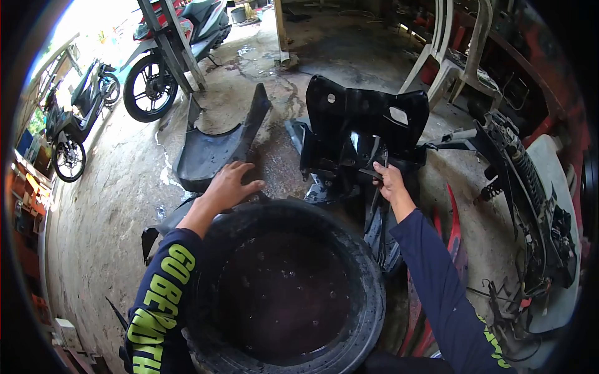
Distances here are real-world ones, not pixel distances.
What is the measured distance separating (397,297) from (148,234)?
0.87 metres

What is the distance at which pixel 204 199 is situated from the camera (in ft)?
1.11

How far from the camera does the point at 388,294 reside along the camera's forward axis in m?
0.53

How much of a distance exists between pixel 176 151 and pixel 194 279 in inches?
29.06

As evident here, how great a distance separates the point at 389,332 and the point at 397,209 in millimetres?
441

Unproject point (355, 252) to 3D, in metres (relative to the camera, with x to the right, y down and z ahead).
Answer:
(0.119, 0.134, 0.410)

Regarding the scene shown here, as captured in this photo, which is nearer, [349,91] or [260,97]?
[349,91]

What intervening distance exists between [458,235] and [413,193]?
9.81 inches

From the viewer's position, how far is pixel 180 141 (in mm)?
874

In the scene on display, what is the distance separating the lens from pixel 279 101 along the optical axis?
3.120ft

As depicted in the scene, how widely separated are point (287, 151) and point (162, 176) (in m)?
0.66

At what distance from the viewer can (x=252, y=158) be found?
0.81m

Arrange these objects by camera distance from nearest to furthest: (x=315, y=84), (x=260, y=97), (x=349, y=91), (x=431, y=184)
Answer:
(x=349, y=91) < (x=315, y=84) < (x=431, y=184) < (x=260, y=97)

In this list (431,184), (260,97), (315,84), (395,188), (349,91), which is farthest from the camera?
(260,97)

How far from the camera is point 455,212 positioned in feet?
1.88

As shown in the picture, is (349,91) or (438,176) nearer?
(349,91)

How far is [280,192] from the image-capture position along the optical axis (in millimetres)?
713

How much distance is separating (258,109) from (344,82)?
22.28 inches

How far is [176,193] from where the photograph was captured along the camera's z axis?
2.428ft

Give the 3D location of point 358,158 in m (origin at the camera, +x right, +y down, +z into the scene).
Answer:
(0.159, -0.101, 0.531)

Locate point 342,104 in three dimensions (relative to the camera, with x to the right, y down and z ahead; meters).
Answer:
(0.119, -0.266, 0.524)

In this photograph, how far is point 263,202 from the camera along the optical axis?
1.446 feet
